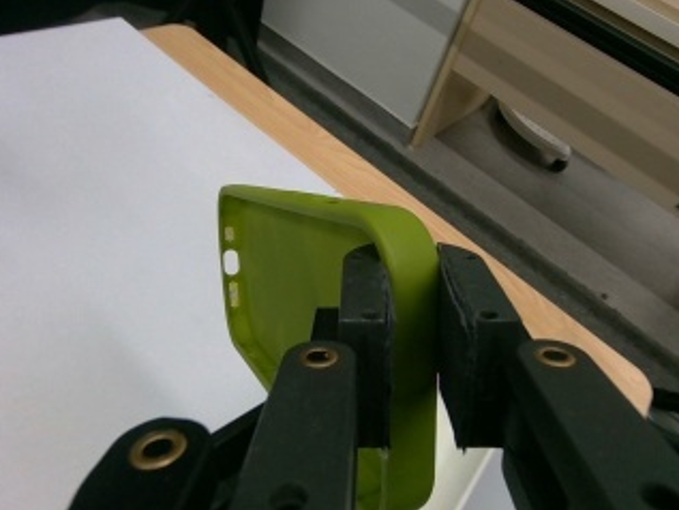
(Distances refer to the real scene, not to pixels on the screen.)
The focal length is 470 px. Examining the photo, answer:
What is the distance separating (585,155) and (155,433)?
1.514 m

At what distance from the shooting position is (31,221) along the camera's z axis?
16.20 inches

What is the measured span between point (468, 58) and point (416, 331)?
1.542 metres

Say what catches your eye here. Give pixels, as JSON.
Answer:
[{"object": "case", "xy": [285, 288]}]

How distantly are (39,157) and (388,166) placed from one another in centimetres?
127.7

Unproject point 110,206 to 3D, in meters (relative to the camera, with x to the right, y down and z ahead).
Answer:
(-0.209, -0.044, 0.441)

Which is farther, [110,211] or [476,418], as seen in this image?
[110,211]

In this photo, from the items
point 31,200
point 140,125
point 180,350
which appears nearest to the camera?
point 180,350

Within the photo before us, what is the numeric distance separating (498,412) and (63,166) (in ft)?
1.615

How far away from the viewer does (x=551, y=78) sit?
51.19 inches

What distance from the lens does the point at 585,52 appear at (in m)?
1.212

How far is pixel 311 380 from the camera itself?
0.211 ft

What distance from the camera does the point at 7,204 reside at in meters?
0.416

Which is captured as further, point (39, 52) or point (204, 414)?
point (39, 52)

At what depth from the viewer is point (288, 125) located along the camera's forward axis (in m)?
0.614

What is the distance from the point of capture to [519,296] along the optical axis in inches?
19.97

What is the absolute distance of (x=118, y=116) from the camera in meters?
0.521

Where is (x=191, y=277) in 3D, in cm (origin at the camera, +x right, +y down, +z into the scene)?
(-12.7, 1.9, 41.1)
